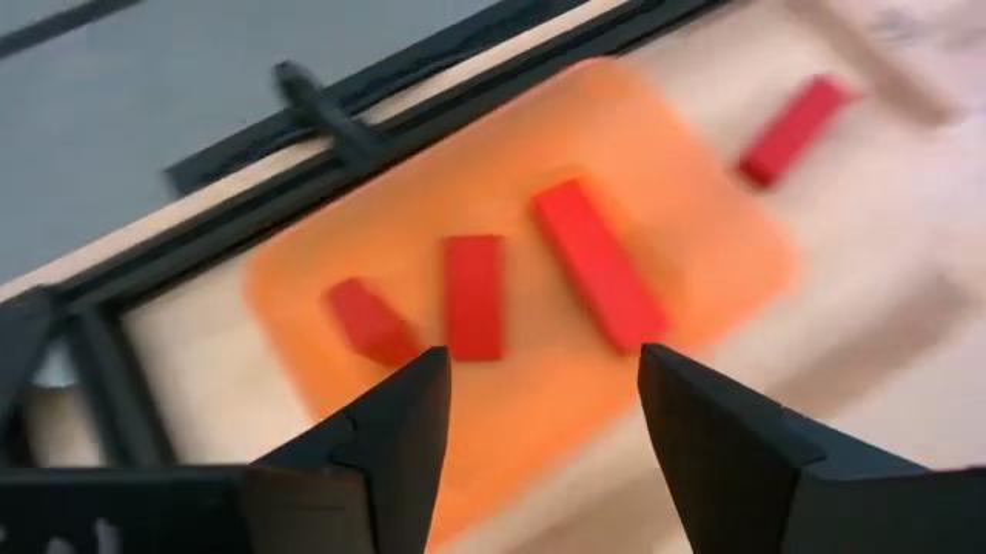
**Would a robot that believes the wood block at pixel x=381, y=336 is further left than the red block at pixel x=607, y=282 in this view be mistaken?
a: no
b: yes**
a

**Would a sideways shift to the camera's left take the gripper away from or toward the red block at pixel x=607, y=282?
a: toward
b: away from**
b

